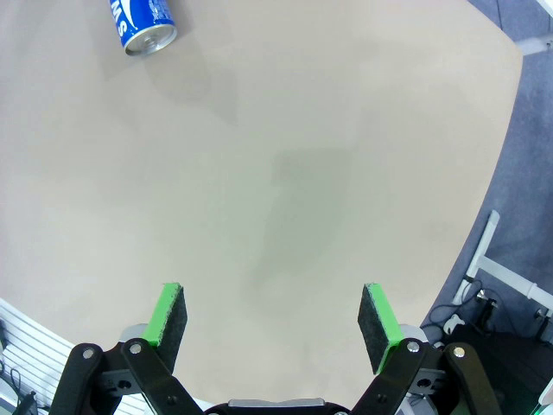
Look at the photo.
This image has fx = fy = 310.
- Which object has the greater depth, the point at (543,165) or the point at (142,293)?
- the point at (543,165)
- Quick one: the point at (539,319) or the point at (135,268), which is farther out from the camera?
- the point at (539,319)
- Could you tell me how far apart the point at (219,129) and the point at (135,268) really are? Roughly is fine.
- ~0.18 m
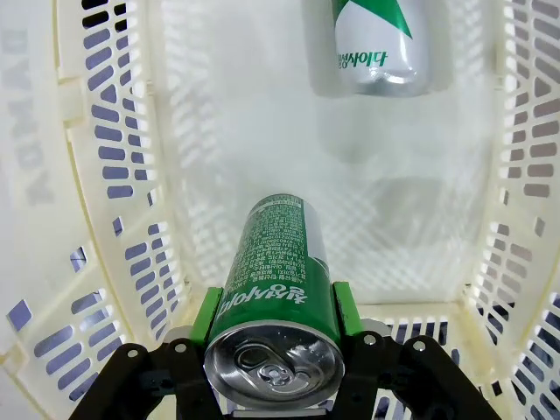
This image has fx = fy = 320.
- Which object has the greater depth, the point at (278,370) or the point at (306,98)?
- the point at (306,98)
- Quick one: the point at (221,214) or the point at (302,81), which is farther out from the camera?
- the point at (221,214)
- Could you tell me how far apart the point at (356,199) and the point at (302,81) really are? Roughly is fine.
- ~0.09 m
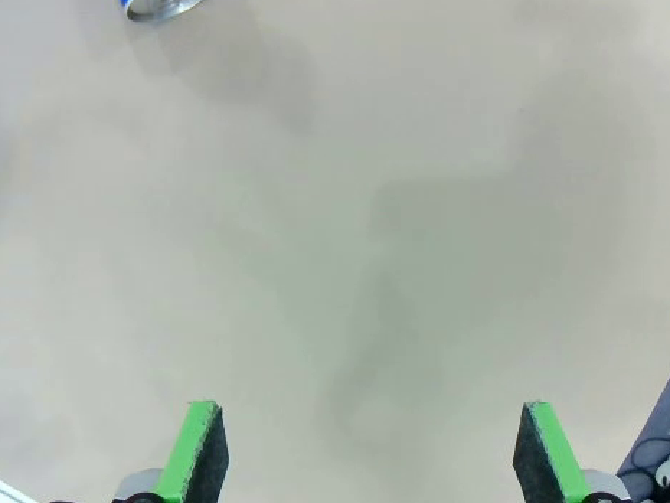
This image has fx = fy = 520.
- Could you tell me how far apart the point at (190,110) and the point at (2,265) really are? Roughly is fine.
- ~0.17 m
